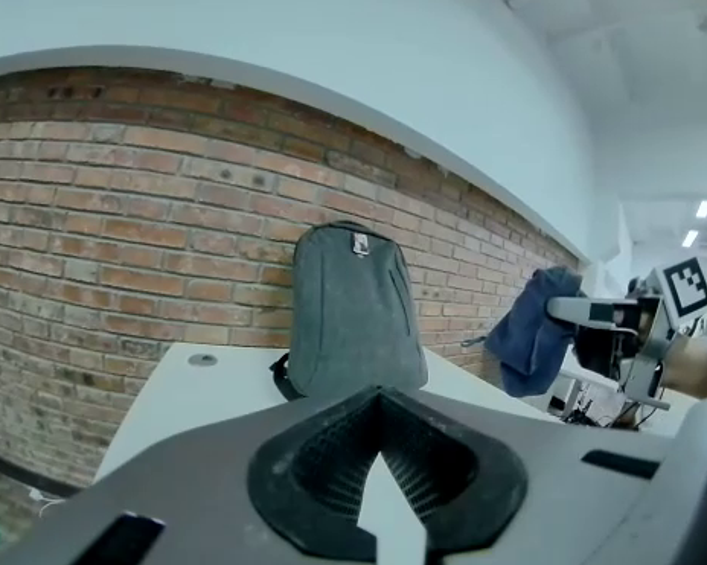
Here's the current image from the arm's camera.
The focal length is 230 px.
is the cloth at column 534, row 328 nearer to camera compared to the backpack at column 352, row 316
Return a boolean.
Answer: true
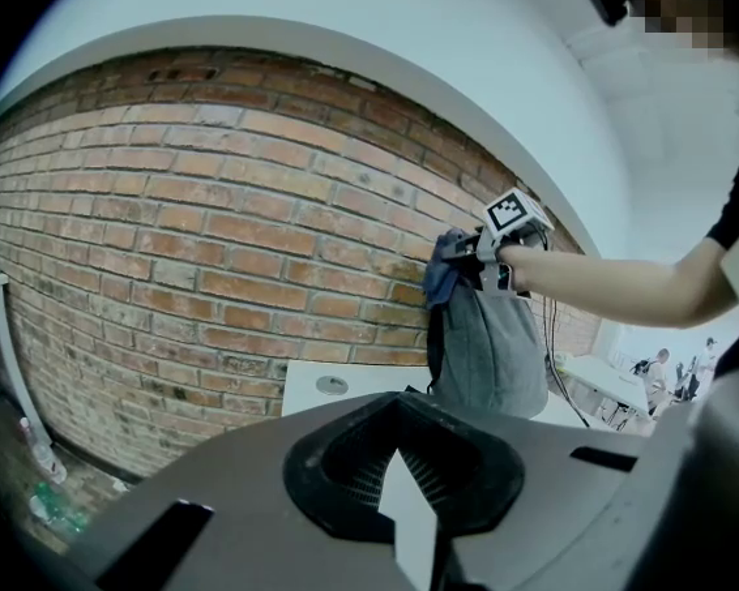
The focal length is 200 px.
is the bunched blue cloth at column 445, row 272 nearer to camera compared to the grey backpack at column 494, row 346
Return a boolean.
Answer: false
